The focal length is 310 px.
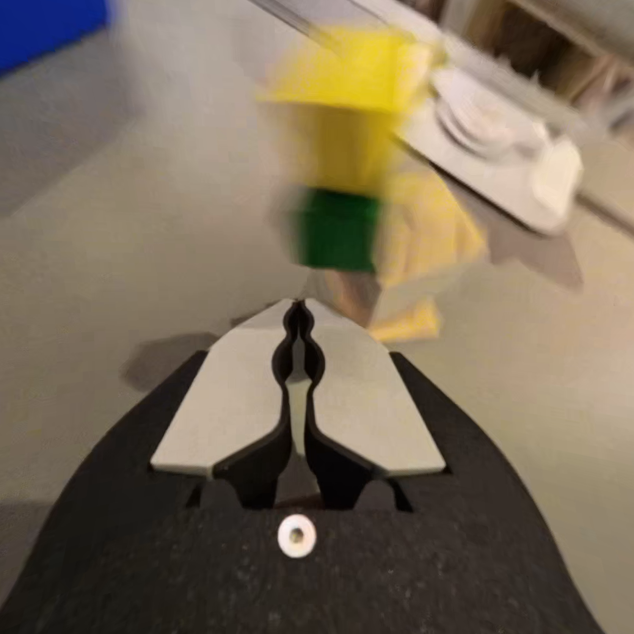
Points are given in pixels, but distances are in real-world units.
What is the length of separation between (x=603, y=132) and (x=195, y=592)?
56.9 centimetres

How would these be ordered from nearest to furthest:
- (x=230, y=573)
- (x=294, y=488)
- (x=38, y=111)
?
1. (x=230, y=573)
2. (x=294, y=488)
3. (x=38, y=111)

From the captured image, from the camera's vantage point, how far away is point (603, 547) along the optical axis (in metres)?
0.178

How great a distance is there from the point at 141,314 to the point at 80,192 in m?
0.093

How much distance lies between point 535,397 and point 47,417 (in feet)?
0.920

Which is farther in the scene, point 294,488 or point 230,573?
point 294,488

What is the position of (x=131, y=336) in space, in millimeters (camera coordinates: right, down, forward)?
(-101, 11, 158)

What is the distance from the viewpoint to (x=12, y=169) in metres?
0.178

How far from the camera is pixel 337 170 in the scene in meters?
0.077

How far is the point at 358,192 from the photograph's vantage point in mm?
83

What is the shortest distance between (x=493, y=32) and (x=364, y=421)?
1.652 metres

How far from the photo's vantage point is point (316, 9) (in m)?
0.350

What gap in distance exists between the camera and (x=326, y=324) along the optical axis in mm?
108

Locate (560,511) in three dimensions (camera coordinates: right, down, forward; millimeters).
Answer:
(138, 113, 181)

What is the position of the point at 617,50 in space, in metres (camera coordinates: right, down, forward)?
(0.161, -0.143, 0.180)

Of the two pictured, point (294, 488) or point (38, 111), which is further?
point (38, 111)

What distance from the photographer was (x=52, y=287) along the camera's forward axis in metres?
0.157

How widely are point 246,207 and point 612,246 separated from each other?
0.336 metres

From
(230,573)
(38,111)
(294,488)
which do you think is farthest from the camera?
(38,111)

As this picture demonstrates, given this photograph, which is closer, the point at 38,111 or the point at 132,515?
the point at 132,515

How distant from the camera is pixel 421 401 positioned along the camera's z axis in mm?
80

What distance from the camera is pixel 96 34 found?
0.800 feet
